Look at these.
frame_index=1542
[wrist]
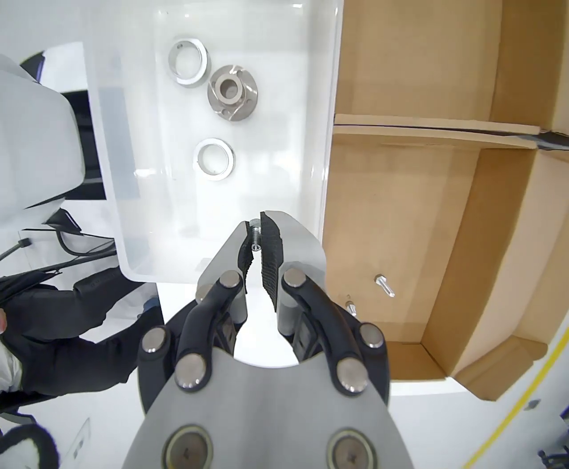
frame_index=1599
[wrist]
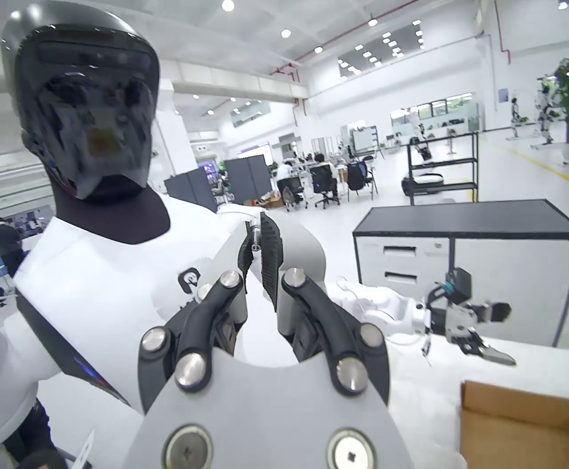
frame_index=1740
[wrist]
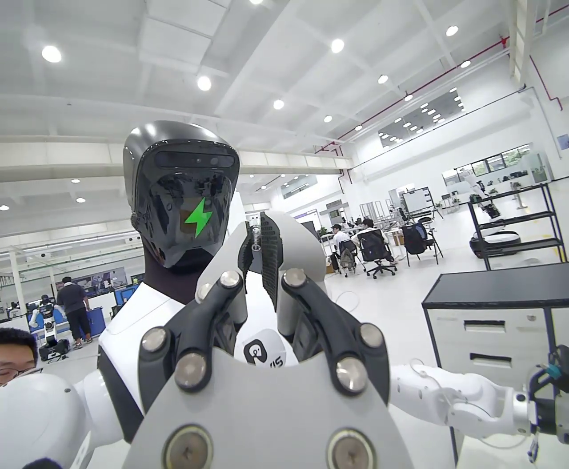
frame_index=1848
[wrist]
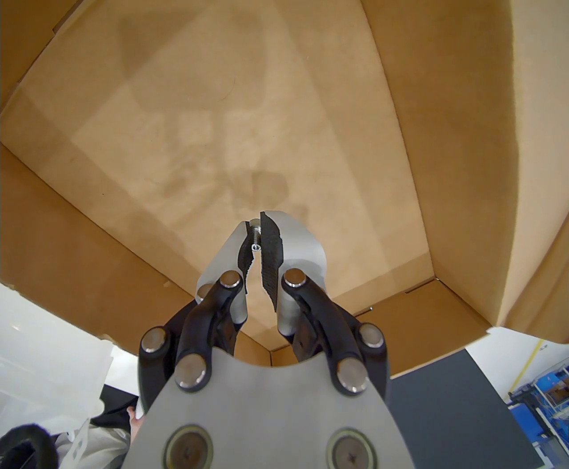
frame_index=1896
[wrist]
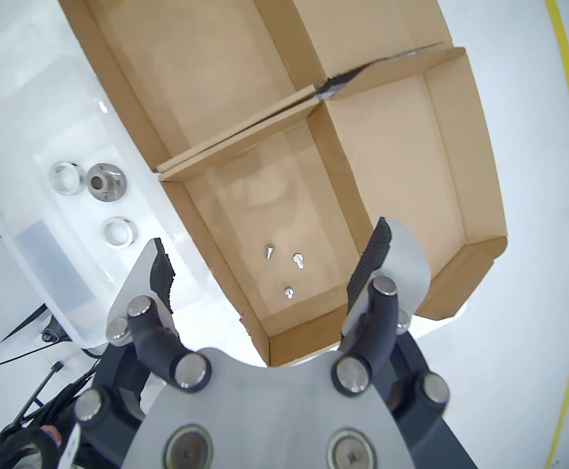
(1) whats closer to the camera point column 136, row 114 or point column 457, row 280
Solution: Point column 136, row 114
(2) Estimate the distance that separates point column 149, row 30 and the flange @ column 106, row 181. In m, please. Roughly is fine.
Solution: Roughly 0.21 m
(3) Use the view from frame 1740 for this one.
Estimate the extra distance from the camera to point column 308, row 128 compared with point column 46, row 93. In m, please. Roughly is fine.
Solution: Roughly 3.13 m
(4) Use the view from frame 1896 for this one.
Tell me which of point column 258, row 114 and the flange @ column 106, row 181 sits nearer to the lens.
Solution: Point column 258, row 114
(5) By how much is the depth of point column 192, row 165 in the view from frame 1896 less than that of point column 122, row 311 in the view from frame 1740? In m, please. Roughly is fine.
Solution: 0.06 m
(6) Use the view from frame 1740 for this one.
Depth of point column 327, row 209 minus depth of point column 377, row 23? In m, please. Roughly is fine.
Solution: Roughly 3.58 m
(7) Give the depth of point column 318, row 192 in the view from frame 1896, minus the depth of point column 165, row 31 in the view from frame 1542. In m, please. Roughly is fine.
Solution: 0.10 m
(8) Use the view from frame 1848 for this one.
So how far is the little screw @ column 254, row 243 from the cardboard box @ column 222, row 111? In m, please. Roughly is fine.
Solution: Roughly 0.07 m
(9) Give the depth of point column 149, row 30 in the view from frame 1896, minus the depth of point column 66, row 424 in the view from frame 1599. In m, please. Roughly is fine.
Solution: -0.82 m
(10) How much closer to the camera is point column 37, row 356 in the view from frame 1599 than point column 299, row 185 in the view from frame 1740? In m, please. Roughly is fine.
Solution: 7.10 m
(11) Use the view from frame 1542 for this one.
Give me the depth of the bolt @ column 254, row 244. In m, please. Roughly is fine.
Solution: Roughly 0.12 m
